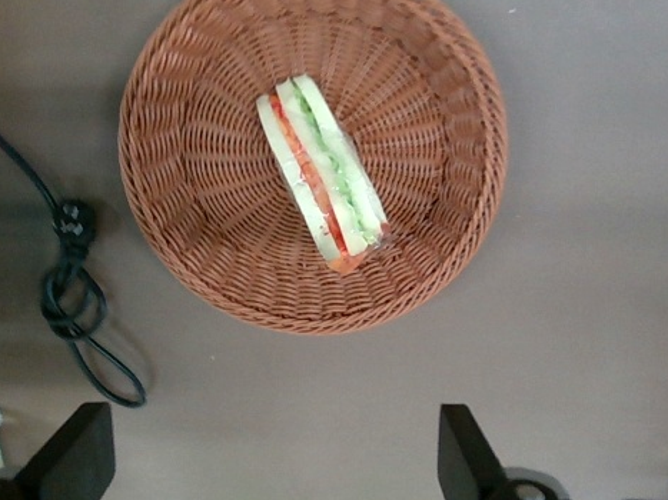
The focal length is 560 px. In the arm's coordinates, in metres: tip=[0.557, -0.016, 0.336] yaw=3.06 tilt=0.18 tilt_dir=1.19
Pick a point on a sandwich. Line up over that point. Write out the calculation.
Sandwich: at (321, 172)
Spot straight below the gripper: (319, 199)
Offset right in the image ≈ 0.001 m
Offset up in the image ≈ 0.015 m
Image right, in the arm's axes = (cos(yaw), sin(yaw)) = (cos(3.06), sin(3.06)) = (-0.997, 0.082)
Image up, in the arm's axes = (-sin(yaw), cos(yaw)) = (-0.082, -0.997)
Move = offset right · image right + offset up · image up = 0.001 · (-0.997, 0.082) + 0.015 · (-0.082, -0.997) = (-0.002, -0.015) m
Target = tip + move = (0.557, -0.016) + (-0.002, -0.015) = (0.555, -0.031) m
Length of the move = √((-0.002)² + (-0.015)²) = 0.015 m
Lined up already (within 0.02 m)? 0.015 < 0.02, so yes
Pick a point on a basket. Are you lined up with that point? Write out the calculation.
Basket: at (182, 140)
Spot straight below the gripper: (319, 199)
Offset right in the image ≈ -0.118 m
Offset up in the image ≈ 0.024 m
Image right, in the arm's axes = (cos(yaw), sin(yaw)) = (cos(3.06), sin(3.06)) = (-0.997, 0.082)
Image up, in the arm's axes = (-sin(yaw), cos(yaw)) = (-0.082, -0.997)
Move = offset right · image right + offset up · image up = -0.118 · (-0.997, 0.082) + 0.024 · (-0.082, -0.997) = (0.116, -0.034) m
Target = tip + move = (0.557, -0.016) + (0.116, -0.034) = (0.673, -0.050) m
Length of the move = √(0.116² + (-0.034)²) = 0.121 m
Lined up (within 0.02 m)? 0.121 ≥ 0.02, so no
